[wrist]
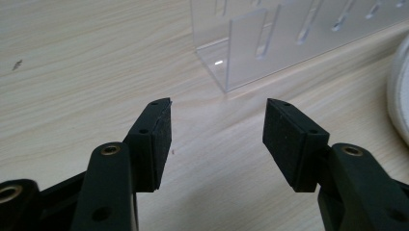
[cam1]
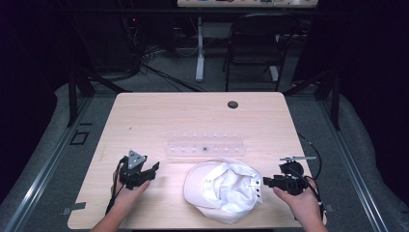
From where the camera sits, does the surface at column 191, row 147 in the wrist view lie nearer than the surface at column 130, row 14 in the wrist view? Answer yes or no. Yes
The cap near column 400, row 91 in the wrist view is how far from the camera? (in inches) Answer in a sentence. It's roughly 6 inches from the lens.
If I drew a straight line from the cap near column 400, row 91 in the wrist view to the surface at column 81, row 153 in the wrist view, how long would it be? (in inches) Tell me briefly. About 9 inches apart.
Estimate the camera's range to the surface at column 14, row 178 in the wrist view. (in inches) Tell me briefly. 6 inches.
